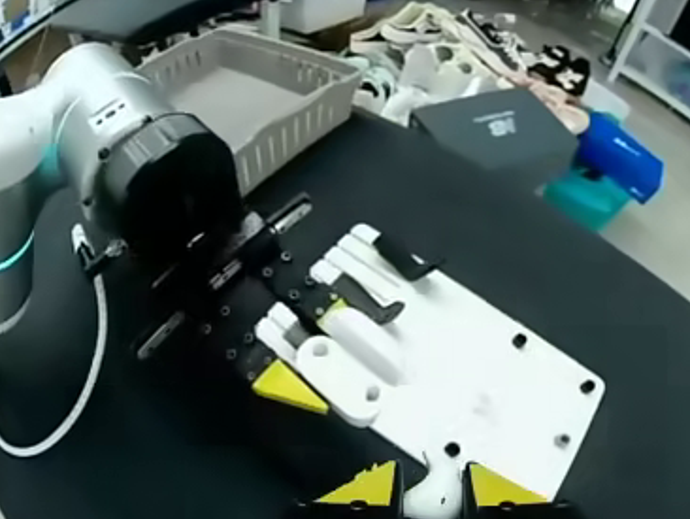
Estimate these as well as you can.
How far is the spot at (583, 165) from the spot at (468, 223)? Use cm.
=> I get 104.4 centimetres.
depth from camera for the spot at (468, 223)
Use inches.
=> It's about 16.8 inches away.
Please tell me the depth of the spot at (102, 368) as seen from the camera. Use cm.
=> 34.4 centimetres.
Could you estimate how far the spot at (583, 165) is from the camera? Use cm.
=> Approximately 117.2 centimetres.
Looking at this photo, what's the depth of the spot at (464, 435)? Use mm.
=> Estimated at 291 millimetres.
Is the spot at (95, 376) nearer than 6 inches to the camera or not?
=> nope
